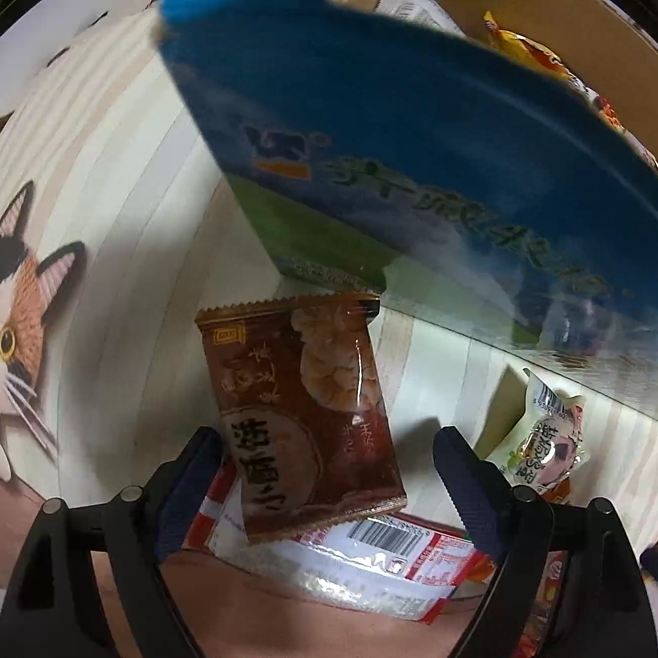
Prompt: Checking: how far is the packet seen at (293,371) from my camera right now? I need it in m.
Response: About 0.098 metres from the camera.

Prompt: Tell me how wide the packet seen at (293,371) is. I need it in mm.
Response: I'd estimate 53 millimetres.

